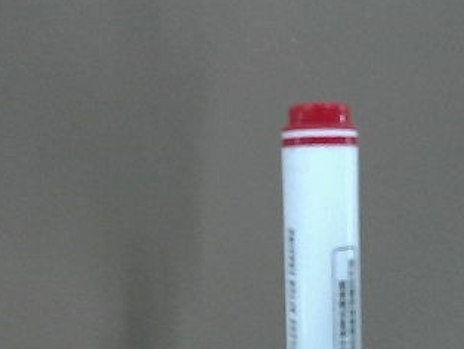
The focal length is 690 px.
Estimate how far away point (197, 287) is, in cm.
23.7
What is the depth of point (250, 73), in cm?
23.8
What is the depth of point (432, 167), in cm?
24.3
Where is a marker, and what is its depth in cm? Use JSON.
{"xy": [321, 136], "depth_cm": 12.6}
